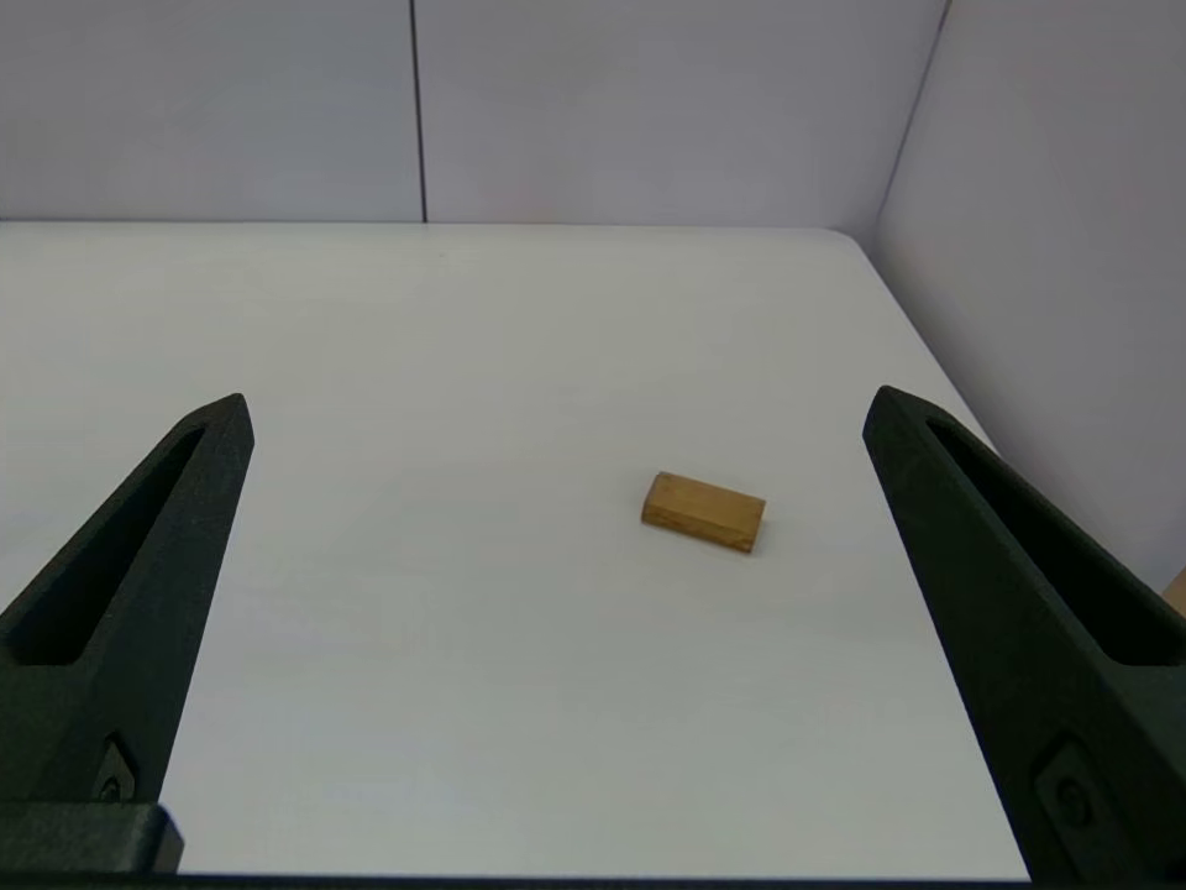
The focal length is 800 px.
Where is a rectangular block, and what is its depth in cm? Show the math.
Location: (703, 511)
Edge pixels: (647, 494), (759, 528)
Size in the image = √((759 - 647)² + (528 - 494)²) = 117 px
Real size ≈ 5.9 cm
Depth = focal length · real size / size in the image = 800 · 5.9 / 117 = 40.3 cm
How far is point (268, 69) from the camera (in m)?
0.630
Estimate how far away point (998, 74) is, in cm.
51.4
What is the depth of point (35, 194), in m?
0.709
